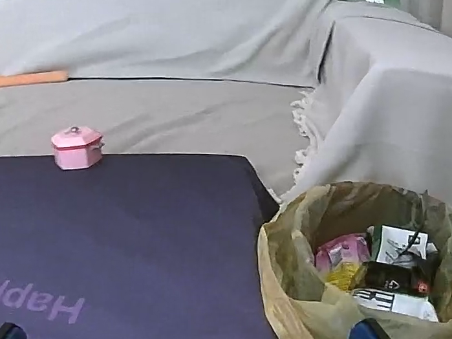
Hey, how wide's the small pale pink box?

The physical width of the small pale pink box comes out to 2.6 inches.

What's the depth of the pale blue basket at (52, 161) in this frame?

No pale blue basket in view, so I can't say.

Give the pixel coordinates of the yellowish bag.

(321, 317)

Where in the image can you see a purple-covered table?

(127, 324)

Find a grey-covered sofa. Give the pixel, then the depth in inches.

(127, 65), 39.9 inches

